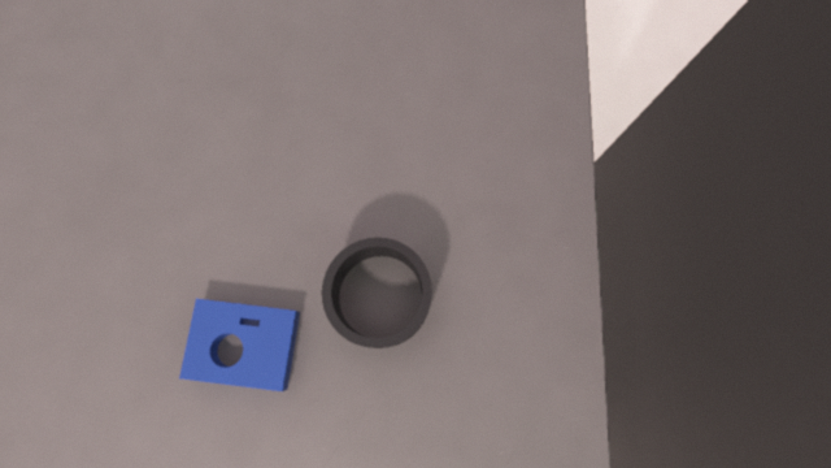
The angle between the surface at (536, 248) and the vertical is 90 degrees.
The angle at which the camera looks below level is 78 degrees.
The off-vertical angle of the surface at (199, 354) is 90 degrees.
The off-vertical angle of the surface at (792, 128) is 0 degrees.
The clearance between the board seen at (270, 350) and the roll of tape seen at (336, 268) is 0.029m.
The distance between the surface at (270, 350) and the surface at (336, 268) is 0.094m.
